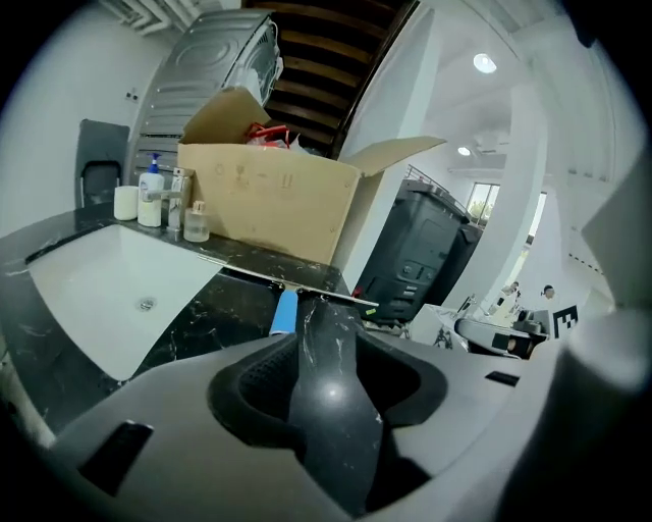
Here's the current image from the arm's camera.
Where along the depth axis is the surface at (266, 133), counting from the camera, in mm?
388
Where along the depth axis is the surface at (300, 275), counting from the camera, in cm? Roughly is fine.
38
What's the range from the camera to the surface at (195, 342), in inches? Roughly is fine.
6
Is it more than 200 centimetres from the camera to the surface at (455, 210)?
No
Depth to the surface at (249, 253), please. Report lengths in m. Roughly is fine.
0.39
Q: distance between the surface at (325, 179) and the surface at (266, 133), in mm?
283
